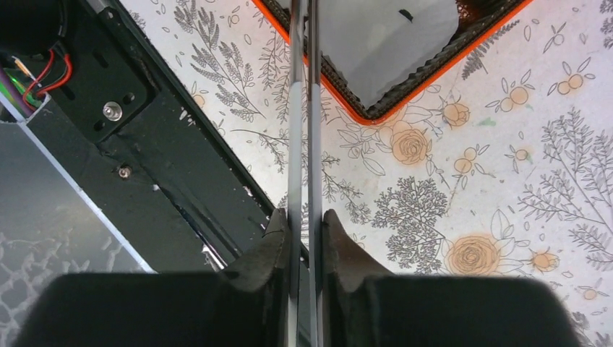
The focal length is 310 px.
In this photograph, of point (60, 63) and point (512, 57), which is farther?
point (60, 63)

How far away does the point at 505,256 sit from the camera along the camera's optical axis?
0.818 ft

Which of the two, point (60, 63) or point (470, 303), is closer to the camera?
point (470, 303)

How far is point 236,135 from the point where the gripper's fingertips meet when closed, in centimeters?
12.5

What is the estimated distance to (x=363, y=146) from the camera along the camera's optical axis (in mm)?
240

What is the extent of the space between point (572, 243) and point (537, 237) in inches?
1.04

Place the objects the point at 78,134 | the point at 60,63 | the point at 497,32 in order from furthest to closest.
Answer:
1. the point at 78,134
2. the point at 60,63
3. the point at 497,32

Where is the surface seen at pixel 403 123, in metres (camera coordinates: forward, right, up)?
(0.233, 0.070, 0.040)

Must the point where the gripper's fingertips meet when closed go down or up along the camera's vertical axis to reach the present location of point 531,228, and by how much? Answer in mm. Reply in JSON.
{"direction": "down", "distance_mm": 22}

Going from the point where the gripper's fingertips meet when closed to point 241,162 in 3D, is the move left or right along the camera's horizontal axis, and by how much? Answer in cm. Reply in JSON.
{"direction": "left", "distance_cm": 5.4}

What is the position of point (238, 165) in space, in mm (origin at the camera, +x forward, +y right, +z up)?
(261, -60, 9)

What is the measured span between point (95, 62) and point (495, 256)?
13.71 inches

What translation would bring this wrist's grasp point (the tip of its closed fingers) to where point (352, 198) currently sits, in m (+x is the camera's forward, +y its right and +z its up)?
(0.101, 0.035, 0.001)

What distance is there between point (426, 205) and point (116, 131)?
0.257 metres

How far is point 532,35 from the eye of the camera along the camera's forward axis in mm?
210

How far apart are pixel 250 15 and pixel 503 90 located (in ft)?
0.621

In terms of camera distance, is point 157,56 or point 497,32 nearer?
point 497,32

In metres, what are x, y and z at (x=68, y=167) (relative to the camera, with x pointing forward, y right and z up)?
(0.265, -0.207, 0.008)

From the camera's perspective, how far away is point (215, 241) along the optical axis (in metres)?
0.269

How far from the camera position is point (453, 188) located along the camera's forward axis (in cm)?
24.1

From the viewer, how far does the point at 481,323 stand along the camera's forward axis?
0.098ft

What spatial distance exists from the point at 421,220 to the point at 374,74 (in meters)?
0.119

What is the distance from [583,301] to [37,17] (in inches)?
17.96

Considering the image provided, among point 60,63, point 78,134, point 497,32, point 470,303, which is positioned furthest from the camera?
point 78,134

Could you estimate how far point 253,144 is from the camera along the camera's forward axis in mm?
248

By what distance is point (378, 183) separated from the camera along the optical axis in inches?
9.66

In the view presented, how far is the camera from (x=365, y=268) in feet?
0.256
